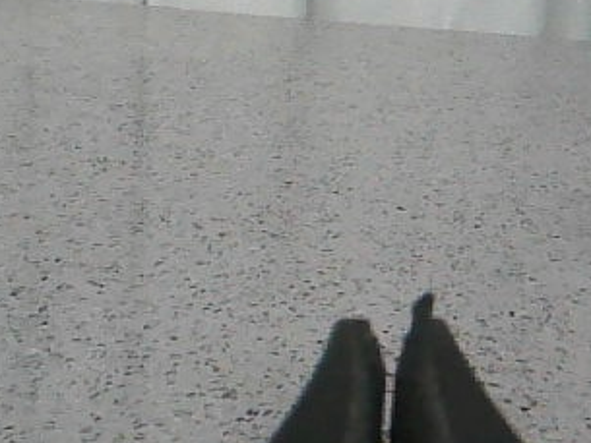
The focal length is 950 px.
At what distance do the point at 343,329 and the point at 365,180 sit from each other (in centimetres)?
29.0

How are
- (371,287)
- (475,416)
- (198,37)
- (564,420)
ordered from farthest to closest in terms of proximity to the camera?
(198,37), (371,287), (564,420), (475,416)

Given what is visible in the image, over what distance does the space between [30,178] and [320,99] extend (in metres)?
0.157

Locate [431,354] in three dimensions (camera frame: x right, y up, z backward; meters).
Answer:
(0.014, -0.014, -0.102)

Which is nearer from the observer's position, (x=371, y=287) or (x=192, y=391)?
(x=192, y=391)

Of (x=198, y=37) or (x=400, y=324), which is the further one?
(x=198, y=37)

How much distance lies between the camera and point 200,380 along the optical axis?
10.92 inches

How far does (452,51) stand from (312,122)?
15.8 centimetres

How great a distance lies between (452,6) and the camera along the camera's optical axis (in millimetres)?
608

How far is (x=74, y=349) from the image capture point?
11.43 inches

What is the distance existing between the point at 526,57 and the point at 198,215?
292 mm

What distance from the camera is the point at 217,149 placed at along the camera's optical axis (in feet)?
1.381

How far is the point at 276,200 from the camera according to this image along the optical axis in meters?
0.379

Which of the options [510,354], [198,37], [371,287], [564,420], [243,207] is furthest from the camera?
[198,37]

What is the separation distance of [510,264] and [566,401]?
0.076m

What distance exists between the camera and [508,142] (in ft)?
1.465

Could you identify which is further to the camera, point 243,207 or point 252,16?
point 252,16

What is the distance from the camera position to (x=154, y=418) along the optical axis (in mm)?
263

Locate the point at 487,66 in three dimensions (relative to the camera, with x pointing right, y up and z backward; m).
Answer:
(0.113, 0.091, -0.549)

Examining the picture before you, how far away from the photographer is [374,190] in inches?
15.34

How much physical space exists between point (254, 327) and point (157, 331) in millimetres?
29

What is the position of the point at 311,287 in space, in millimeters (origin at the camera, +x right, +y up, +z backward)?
(5, -22, -322)

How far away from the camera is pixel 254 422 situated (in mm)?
262
